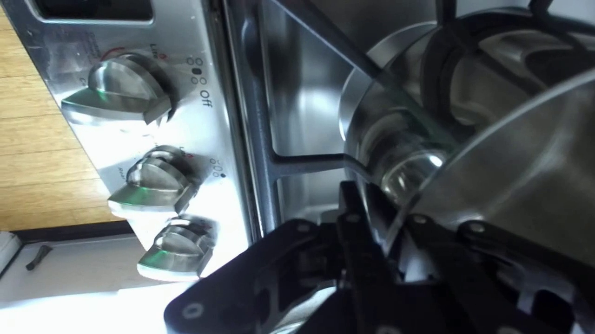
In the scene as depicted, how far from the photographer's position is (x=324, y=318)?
83 millimetres

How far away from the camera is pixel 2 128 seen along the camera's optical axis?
1.157 meters

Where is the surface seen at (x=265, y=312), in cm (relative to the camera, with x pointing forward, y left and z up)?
(9.9, 1.0, -4.2)

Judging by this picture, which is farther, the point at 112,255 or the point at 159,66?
the point at 112,255

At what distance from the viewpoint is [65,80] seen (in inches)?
8.95

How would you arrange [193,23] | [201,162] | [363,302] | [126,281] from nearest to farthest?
[363,302], [193,23], [201,162], [126,281]

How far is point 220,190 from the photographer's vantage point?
0.258 m

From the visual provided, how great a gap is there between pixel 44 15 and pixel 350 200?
0.694 feet

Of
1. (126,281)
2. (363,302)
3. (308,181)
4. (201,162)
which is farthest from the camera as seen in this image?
(126,281)

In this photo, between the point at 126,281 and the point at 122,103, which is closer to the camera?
the point at 122,103

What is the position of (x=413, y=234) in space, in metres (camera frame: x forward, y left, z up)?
(0.117, -0.039, -0.023)

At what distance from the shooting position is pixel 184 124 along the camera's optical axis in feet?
0.750

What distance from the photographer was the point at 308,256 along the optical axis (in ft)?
0.384

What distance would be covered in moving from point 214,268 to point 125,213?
10.1 cm

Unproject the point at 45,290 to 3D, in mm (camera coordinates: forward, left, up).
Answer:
(1316, 980, -471)

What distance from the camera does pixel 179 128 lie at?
0.231 m

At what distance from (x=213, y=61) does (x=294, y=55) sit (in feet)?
0.245

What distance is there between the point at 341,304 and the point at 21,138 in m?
1.476

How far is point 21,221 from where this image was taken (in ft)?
4.559

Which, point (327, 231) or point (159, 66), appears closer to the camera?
point (327, 231)

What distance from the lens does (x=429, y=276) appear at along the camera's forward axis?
0.099m

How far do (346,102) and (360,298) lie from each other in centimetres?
22.6

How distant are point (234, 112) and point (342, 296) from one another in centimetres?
15.9
